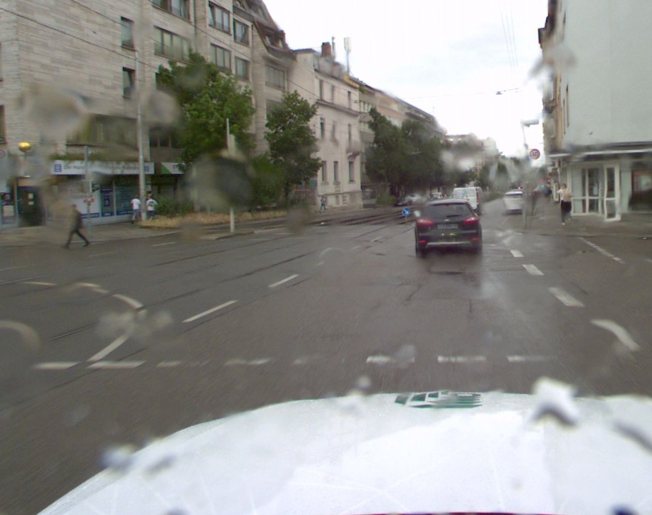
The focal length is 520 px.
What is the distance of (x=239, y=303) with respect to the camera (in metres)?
8.55

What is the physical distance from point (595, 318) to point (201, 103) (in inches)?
1215

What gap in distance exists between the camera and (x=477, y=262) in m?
12.0

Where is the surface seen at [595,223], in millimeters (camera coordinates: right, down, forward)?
(10326, -1219, 18451)

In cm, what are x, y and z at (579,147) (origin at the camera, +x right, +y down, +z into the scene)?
(997, -421, 1878)

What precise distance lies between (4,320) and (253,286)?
11.9 ft

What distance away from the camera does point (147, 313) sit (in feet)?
26.9

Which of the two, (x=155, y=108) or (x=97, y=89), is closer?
(x=97, y=89)

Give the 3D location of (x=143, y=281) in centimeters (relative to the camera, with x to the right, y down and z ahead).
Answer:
(-338, 40, 1130)

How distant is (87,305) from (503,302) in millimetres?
6363

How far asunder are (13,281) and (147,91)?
2785 centimetres

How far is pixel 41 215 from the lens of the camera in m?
32.1

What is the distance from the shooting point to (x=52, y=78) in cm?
3073

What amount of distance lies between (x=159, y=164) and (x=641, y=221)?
98.7ft

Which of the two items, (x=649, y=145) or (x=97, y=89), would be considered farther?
(x=97, y=89)

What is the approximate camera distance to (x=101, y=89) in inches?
1324

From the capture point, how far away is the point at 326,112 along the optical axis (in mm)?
53474

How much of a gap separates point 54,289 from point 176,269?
277 cm

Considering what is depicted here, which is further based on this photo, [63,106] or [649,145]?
[63,106]

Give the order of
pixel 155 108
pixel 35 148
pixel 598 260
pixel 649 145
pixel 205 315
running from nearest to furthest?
pixel 205 315 → pixel 598 260 → pixel 649 145 → pixel 35 148 → pixel 155 108

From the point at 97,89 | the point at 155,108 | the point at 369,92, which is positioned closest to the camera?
the point at 97,89

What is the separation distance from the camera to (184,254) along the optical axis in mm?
16319

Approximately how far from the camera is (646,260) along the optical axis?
34.2 feet
